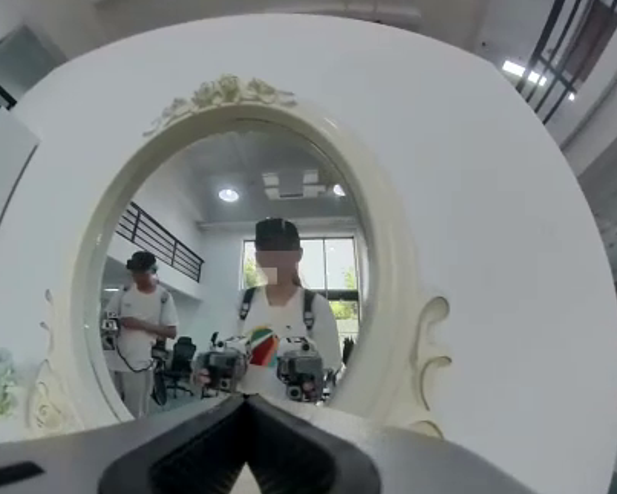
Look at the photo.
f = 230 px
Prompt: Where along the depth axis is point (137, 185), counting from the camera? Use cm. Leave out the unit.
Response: 38.8

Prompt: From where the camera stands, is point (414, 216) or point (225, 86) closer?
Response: point (414, 216)

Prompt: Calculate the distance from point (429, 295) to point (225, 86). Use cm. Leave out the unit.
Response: 48.0

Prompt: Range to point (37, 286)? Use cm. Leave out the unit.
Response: 25.2

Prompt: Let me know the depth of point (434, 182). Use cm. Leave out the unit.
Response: 34.2

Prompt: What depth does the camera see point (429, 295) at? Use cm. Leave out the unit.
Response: 25.5

